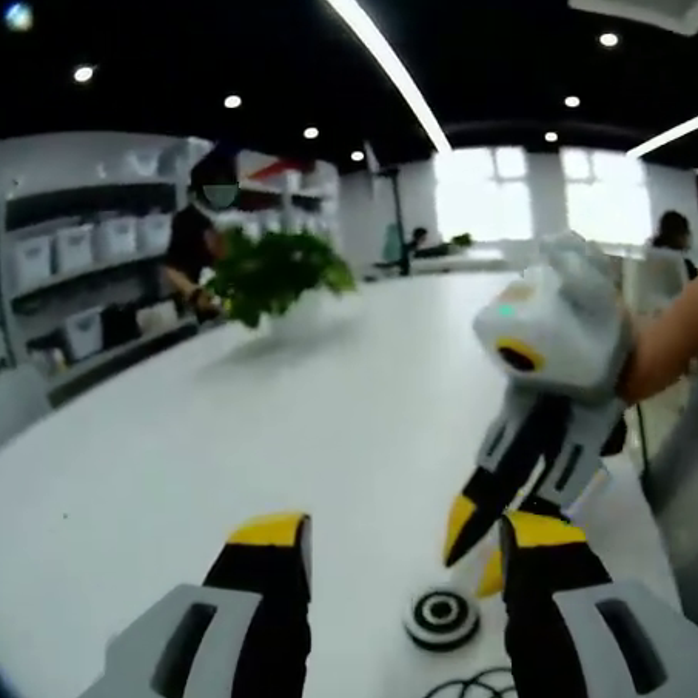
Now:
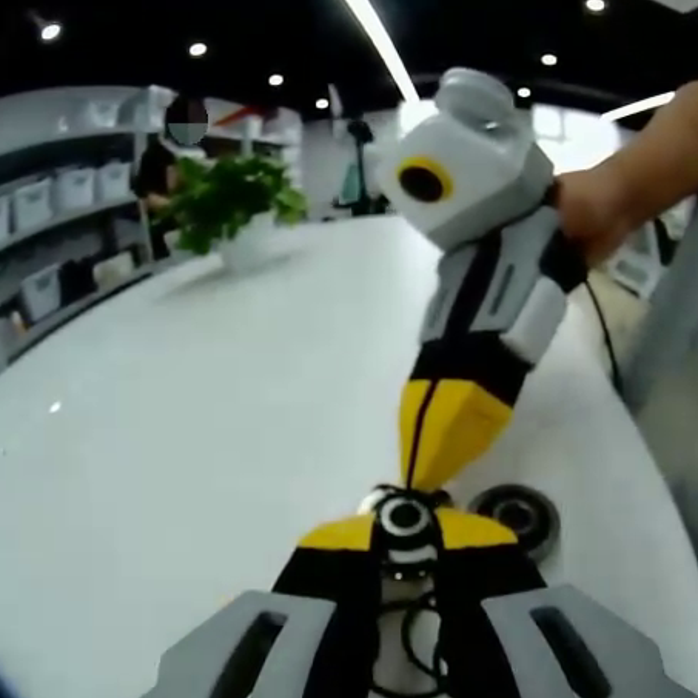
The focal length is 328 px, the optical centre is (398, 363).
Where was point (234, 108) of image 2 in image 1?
[271, 161]
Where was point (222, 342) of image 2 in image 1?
[283, 437]
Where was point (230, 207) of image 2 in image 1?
[278, 283]
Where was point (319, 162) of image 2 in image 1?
[356, 213]
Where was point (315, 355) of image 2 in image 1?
[376, 461]
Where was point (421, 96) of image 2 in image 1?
[453, 146]
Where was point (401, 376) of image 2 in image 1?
[457, 490]
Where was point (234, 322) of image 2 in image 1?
[292, 413]
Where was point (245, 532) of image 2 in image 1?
[330, 633]
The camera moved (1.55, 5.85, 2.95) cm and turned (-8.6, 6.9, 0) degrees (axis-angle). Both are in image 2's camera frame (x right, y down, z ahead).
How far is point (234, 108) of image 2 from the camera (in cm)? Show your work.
Same point in image 1: (271, 161)
Lens distortion: too large to triangulate
Depth ≈ 270.1 cm
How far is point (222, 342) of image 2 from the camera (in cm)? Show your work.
Same point in image 1: (283, 437)
Lens distortion: too large to triangulate
Depth ≈ 33.8 cm
